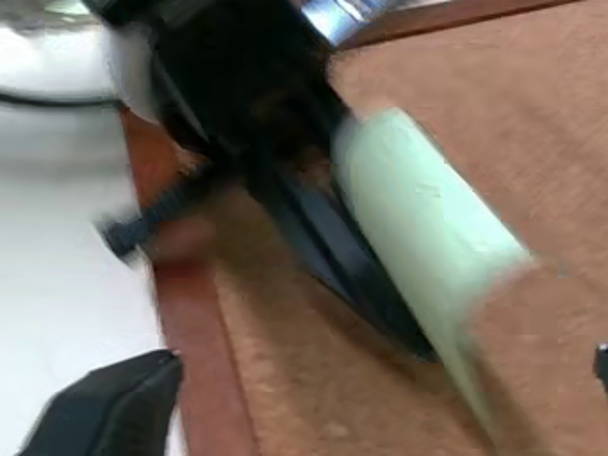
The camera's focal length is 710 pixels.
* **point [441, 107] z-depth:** 26.6 centimetres
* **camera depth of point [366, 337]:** 19.3 centimetres
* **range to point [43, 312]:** 21.7 centimetres
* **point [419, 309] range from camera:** 15.9 centimetres
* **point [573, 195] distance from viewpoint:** 22.8 centimetres
